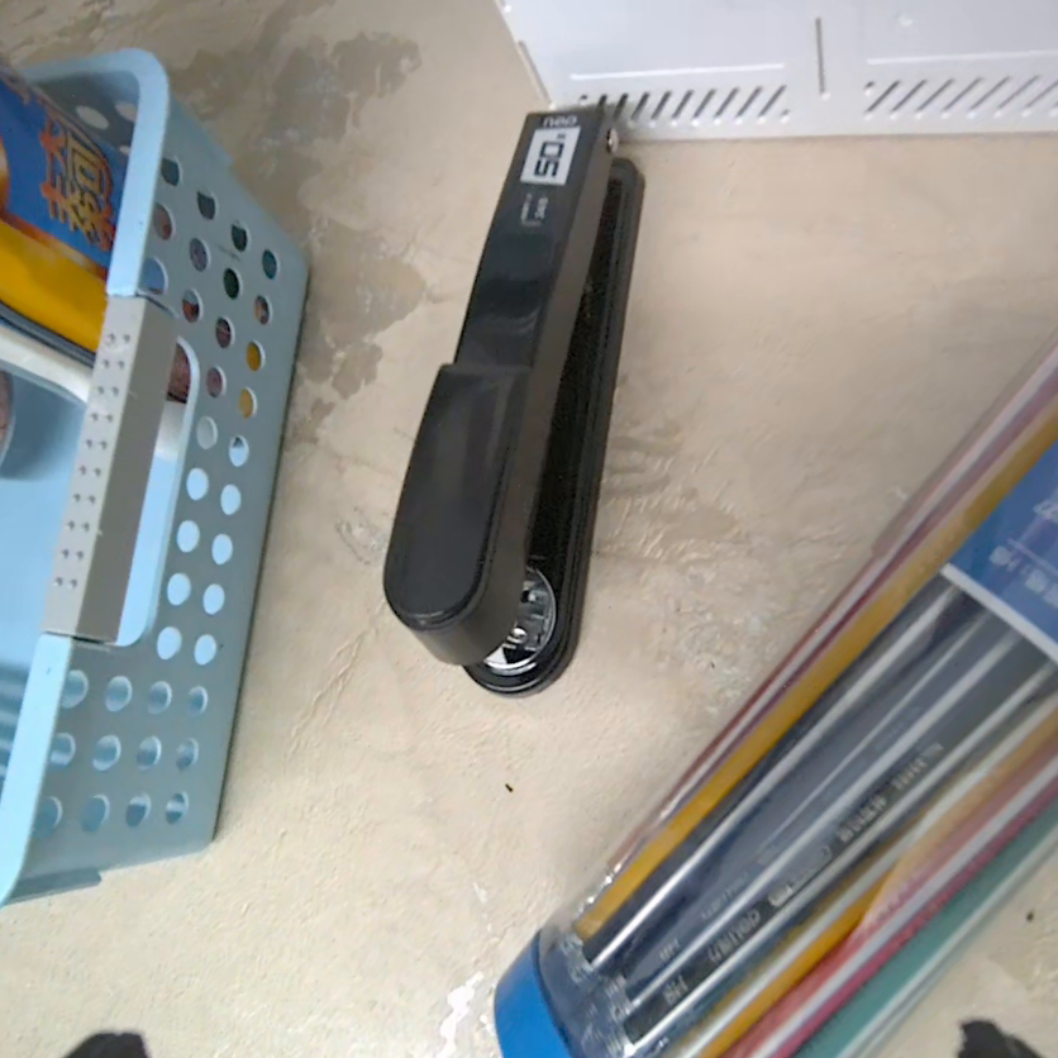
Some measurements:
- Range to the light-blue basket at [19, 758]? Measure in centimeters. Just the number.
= 19.9
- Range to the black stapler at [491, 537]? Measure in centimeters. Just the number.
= 19.6
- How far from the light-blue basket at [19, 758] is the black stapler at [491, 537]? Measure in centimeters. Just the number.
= 12.1
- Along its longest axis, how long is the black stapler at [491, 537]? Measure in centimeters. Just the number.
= 14.7
